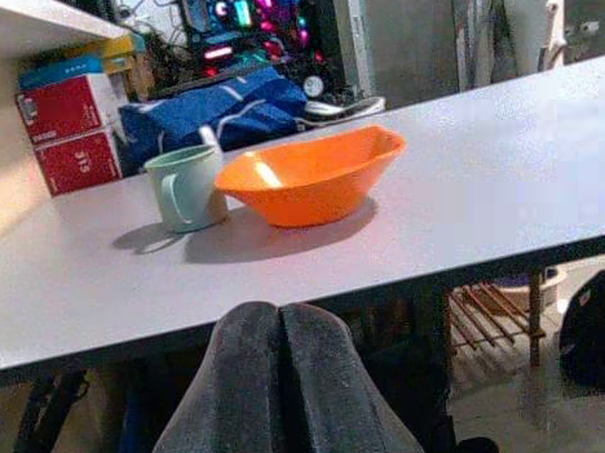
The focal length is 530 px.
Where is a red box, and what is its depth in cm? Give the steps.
Location: (84, 161)
Endpoints: (43, 172), (115, 153)
Span in the image = sqrt((115 - 43)**2 + (172 - 153)**2) = 74 px
Physical span ~ 15.4 cm
Distance from the camera = focal length * physical span / span in the image = 530 * 15.4 / 74 = 110.3 cm
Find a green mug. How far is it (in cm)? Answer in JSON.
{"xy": [184, 174], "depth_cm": 55.8}
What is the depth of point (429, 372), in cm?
101.1
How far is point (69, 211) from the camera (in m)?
0.88
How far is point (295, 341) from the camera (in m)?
0.08
